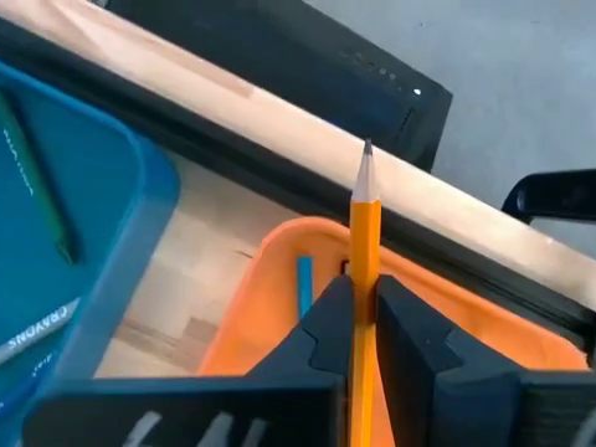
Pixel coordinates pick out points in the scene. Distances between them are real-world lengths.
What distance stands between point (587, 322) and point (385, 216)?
10.9 centimetres

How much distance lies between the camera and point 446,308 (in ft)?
0.65

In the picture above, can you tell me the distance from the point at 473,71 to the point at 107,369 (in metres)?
1.01

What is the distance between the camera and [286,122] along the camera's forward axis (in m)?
0.19

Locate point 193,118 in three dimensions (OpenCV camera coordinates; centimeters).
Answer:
(-4.5, -4.6, 17.9)

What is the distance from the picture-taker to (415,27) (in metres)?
0.94

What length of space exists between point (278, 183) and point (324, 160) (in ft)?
0.08

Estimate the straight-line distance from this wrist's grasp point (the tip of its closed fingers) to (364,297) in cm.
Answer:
1.3

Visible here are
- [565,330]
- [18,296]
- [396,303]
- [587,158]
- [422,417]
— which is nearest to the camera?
[422,417]

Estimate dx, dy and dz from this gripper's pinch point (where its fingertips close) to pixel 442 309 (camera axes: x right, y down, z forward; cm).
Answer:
(5.4, 2.4, 8.9)

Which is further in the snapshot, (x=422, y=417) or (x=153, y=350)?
(x=153, y=350)

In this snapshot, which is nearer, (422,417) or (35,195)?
(422,417)

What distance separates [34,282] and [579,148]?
1137 millimetres

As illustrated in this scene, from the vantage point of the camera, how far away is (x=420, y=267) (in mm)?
178

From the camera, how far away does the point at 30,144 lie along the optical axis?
199 millimetres

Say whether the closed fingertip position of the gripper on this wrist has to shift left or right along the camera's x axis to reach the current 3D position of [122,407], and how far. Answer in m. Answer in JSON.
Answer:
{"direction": "left", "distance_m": 0.035}

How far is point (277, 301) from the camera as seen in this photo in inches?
7.84

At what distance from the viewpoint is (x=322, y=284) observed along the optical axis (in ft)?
0.65

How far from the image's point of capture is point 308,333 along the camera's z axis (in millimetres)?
72

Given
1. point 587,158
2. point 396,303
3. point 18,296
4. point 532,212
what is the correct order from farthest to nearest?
point 587,158, point 532,212, point 18,296, point 396,303

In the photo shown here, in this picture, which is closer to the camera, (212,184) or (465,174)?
(212,184)

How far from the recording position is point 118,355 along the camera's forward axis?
206 mm

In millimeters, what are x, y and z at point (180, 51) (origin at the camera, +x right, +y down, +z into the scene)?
(-54, -80, 192)

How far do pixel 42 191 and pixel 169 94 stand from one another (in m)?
0.07

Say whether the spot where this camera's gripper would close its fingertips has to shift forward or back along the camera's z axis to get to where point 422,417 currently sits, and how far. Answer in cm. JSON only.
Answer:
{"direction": "back", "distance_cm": 4.5}

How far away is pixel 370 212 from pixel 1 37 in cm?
18.2

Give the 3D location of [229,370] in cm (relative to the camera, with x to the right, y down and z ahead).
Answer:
(-3.4, 7.3, 20.2)
